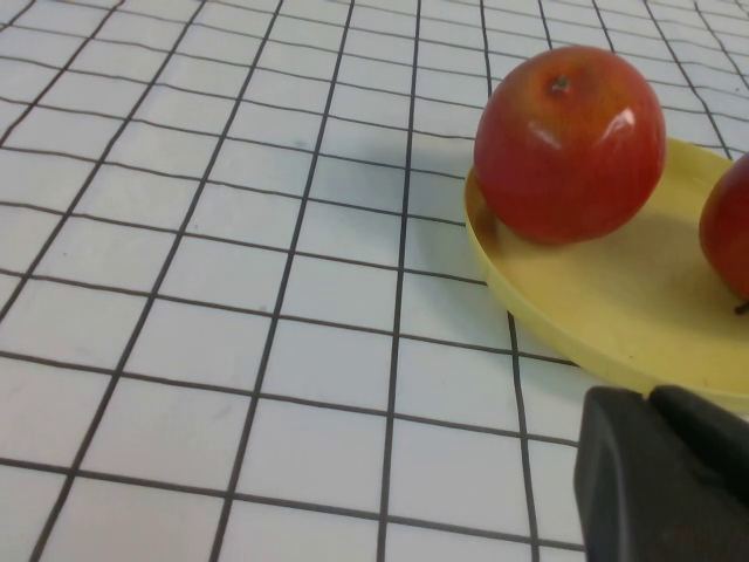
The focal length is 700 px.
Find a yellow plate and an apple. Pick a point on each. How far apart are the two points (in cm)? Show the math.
Yellow plate: at (630, 303), depth ≈ 31.1 cm
Apple: at (570, 143), depth ≈ 27.9 cm
Offset in the image plane ≈ 7.3 cm
Depth offset = 31.1 - 27.9 = 3.2 cm
Total distance = sqrt(offset in the image plane^2 + depth offset^2) = sqrt(7.3^2 + 3.2^2) = 8.0 cm
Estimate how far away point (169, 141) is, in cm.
35.8
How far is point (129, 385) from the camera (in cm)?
24.7
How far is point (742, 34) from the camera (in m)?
0.582
